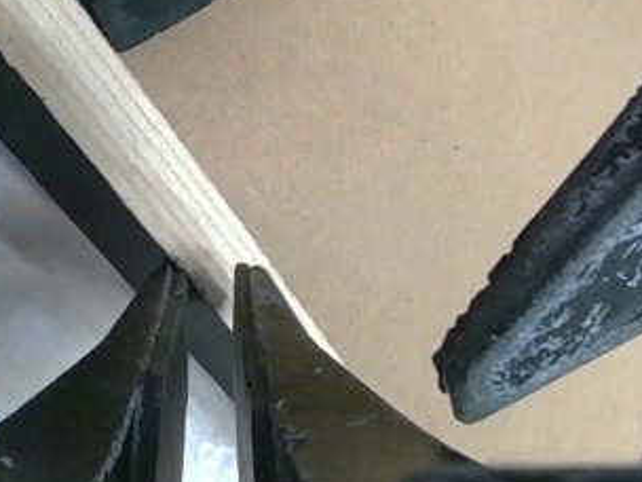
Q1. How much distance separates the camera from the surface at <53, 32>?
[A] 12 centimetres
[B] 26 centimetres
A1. A

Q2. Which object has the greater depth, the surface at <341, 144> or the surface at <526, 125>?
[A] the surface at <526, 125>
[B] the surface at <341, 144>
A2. A

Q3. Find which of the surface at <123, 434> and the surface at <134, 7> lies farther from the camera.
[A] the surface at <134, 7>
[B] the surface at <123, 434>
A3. A

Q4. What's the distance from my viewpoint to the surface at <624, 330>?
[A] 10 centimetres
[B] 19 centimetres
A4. A

